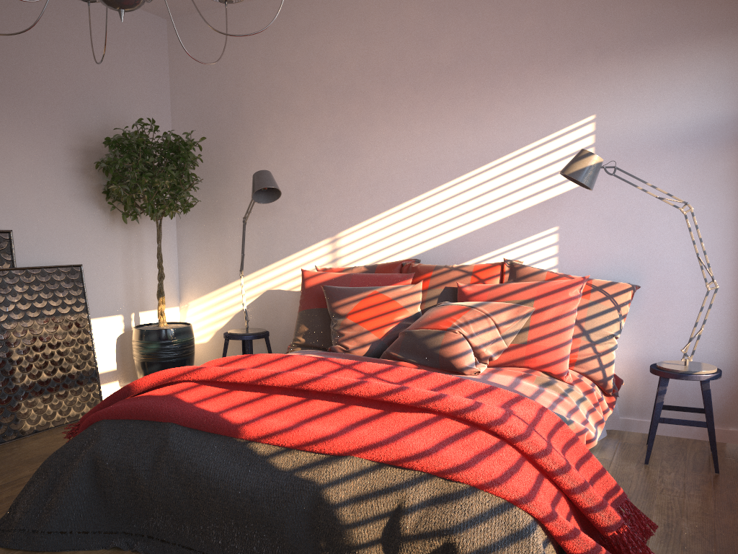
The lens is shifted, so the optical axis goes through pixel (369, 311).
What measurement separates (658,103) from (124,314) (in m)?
3.88

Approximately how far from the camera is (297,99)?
462cm

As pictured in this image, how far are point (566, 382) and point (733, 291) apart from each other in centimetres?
117

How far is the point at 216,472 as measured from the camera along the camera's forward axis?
7.37ft

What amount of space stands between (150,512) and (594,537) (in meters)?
1.60

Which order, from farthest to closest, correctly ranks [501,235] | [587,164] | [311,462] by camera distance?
[501,235] > [587,164] > [311,462]

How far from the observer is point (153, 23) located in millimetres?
4966

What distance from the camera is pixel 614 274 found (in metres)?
3.77

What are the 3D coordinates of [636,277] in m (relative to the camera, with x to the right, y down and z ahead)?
(1.56, -0.20, 3.72)

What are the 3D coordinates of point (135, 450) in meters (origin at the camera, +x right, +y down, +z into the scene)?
(-0.89, 0.53, 2.44)

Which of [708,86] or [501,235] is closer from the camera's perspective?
[708,86]

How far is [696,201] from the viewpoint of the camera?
11.6 feet

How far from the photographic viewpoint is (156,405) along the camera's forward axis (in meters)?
2.54

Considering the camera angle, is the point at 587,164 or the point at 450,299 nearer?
the point at 587,164

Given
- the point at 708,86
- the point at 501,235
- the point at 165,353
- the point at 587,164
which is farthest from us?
the point at 165,353

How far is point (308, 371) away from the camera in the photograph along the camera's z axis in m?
2.76

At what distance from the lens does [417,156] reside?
425 cm

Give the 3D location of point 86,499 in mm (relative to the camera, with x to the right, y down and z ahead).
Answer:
(-1100, 728, 2482)

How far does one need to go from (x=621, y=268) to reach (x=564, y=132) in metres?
0.88

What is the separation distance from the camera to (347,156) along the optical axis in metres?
4.49

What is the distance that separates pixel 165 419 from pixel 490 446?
4.13 feet

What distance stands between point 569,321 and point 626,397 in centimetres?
86

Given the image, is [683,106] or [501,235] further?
[501,235]
